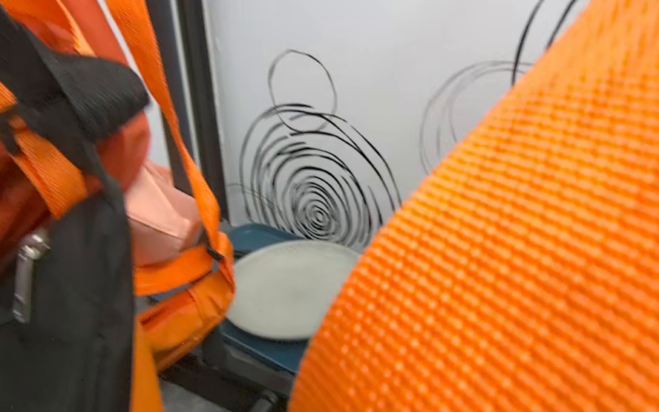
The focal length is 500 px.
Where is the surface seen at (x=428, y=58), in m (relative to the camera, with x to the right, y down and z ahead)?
(0.125, -0.172, 0.621)

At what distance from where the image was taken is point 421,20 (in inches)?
24.05

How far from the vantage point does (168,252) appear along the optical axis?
35.2 centimetres

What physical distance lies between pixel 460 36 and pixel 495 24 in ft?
0.139

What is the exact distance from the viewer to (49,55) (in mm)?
173

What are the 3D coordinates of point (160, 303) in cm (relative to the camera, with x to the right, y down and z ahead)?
(-12.3, 6.7, 36.8)

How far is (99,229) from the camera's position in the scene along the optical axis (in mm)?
192

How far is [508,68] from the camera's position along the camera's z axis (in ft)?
1.880

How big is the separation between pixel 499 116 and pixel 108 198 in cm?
16.5

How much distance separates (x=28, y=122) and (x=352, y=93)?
1.790ft

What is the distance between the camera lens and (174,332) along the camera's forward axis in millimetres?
374

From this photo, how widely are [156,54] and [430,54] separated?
394 millimetres

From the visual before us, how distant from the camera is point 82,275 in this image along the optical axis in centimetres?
19.1

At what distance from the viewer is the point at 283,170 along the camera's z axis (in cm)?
82.4

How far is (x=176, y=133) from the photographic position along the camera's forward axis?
1.024ft

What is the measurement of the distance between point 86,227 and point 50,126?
3.7cm

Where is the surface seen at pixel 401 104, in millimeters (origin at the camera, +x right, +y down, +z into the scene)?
(98, -127, 665)
